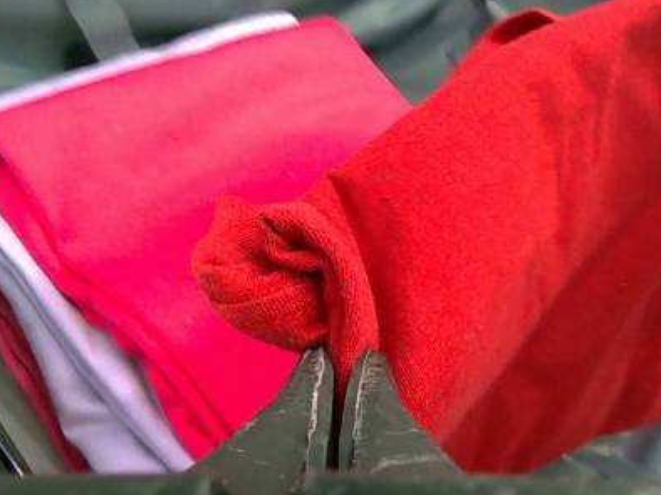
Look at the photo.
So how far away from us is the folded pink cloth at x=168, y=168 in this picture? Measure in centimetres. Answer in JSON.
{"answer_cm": 30.1}
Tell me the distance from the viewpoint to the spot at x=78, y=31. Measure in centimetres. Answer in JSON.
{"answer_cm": 34.2}
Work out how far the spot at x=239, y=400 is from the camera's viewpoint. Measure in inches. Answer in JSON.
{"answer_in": 10.0}
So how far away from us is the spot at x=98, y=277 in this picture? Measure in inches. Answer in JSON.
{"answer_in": 10.3}
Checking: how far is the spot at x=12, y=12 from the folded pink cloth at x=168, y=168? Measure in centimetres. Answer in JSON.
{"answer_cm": 10.8}
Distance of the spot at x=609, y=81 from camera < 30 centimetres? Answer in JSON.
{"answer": true}
